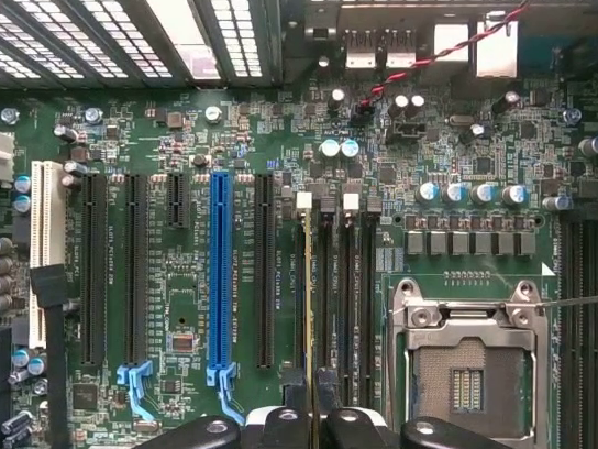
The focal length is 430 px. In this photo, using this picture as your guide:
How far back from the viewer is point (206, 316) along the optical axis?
0.673ft

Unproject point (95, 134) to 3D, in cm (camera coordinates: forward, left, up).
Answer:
(20.7, 9.9, 4.4)

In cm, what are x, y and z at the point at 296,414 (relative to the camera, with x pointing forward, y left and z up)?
(11.1, 0.1, -4.9)

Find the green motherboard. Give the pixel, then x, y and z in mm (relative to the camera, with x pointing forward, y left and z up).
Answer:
(179, 296), at (205, 57, -35)

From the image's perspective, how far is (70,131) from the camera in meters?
0.202

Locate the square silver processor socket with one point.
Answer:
(468, 376)

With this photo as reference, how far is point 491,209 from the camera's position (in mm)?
208

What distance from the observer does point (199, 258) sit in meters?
0.206

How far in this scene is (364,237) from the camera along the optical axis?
0.205 metres

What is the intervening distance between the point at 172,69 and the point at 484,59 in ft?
0.433

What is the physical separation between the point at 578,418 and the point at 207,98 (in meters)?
0.232

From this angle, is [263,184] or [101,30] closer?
[101,30]

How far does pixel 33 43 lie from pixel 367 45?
0.447ft

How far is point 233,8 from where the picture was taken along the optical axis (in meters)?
0.139

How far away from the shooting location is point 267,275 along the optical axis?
200 millimetres

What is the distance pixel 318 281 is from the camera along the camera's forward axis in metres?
0.204

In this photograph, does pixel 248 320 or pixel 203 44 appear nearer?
pixel 203 44

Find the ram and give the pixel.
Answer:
[309, 296]

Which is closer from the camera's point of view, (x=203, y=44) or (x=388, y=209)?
(x=203, y=44)

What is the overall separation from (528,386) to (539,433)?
0.022 meters
